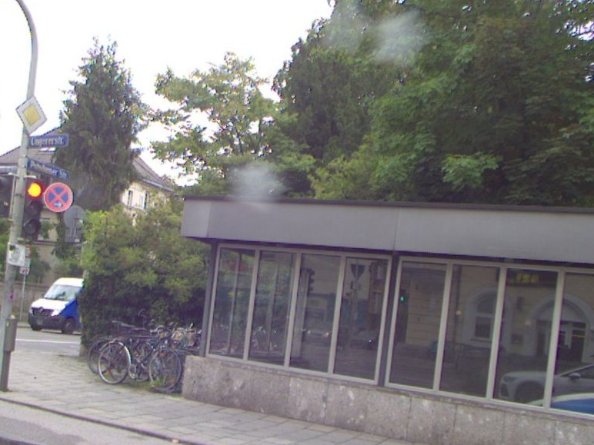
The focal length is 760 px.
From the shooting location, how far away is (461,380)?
13.9 meters

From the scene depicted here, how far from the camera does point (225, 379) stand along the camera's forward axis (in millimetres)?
11420

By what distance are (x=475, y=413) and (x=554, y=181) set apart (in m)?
4.21

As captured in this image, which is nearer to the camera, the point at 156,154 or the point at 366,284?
the point at 366,284

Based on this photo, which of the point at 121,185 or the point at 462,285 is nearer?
the point at 462,285

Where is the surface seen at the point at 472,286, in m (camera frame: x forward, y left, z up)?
(14.14, -3.12, -1.14)

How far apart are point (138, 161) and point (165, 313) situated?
41.7 m

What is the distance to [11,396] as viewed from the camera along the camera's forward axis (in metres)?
9.84

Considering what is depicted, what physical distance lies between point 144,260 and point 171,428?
859cm

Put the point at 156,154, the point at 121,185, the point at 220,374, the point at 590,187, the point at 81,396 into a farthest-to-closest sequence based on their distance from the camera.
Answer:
the point at 121,185, the point at 156,154, the point at 590,187, the point at 220,374, the point at 81,396

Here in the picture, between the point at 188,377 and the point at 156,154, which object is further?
the point at 156,154

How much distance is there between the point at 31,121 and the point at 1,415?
4283 mm

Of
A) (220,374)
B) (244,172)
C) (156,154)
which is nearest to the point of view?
(220,374)

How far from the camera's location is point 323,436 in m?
9.84

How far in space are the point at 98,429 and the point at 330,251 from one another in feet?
14.3

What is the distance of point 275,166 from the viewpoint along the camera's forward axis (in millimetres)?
21481

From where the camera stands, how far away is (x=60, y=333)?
29165mm

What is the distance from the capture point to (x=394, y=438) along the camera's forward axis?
10136mm

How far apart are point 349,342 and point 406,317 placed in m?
1.22

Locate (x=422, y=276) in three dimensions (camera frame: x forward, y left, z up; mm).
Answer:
(14406, -2263, -982)

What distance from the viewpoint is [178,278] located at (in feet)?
53.8

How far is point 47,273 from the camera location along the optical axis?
164 ft

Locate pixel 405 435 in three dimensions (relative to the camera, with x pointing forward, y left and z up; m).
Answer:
(10.14, -1.43, -2.74)
